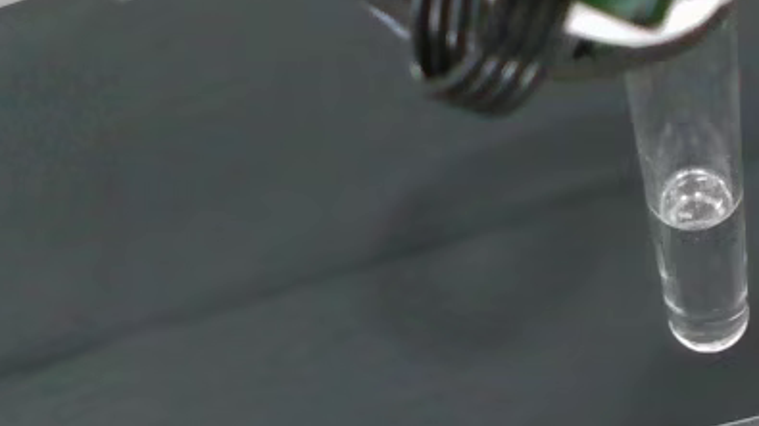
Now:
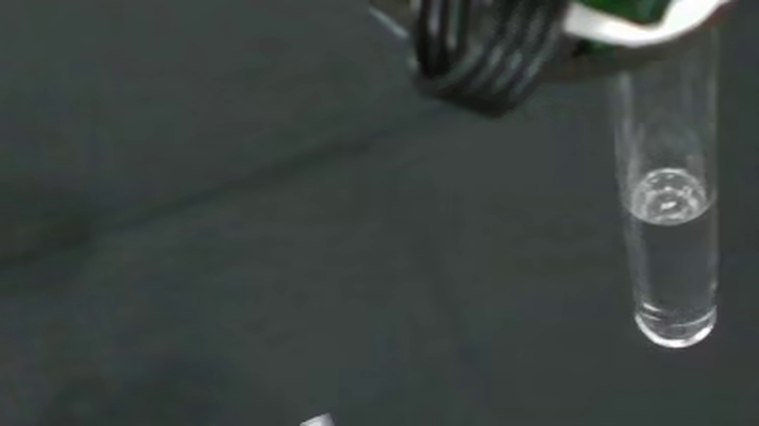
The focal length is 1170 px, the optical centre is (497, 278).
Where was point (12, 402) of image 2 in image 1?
[652, 310]
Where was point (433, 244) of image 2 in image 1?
out of view
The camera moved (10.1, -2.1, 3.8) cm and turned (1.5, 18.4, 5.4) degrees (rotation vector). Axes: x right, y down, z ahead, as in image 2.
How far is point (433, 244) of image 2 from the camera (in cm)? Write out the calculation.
Match in image 1: out of view, so can't triangulate
Estimated depth ~ 52.7 cm
